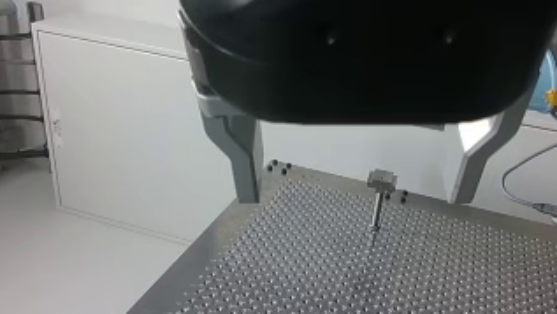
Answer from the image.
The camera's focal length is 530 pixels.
<question>From where this photo was taken, how far away is pixel 81,278? Answer in a sentence.</question>
<answer>I'd say 1.77 m.</answer>
<question>From where this photo was taken, how far away is pixel 67,274? Answer in a sentence.</question>
<answer>I'd say 1.78 m.</answer>
<question>From where this photo was taken, how far away is pixel 30,90? Answer in a sentence.</question>
<answer>I'd say 2.23 m.</answer>
<question>From where this photo was taken, how far away is pixel 116,69? Answer in a sentence.</question>
<answer>I'd say 1.75 m.</answer>
<question>From where this photo was taken, how far away is pixel 361,183? Answer in a sentence.</question>
<answer>I'd say 1.05 m.</answer>
<question>From where this photo was taken, how far away is pixel 74,118? Answer in a sentence.</question>
<answer>I'd say 1.90 m.</answer>
<question>So how far away from us is pixel 44,179 in this picture? Tell me briefly.</question>
<answer>Approximately 2.31 m.</answer>
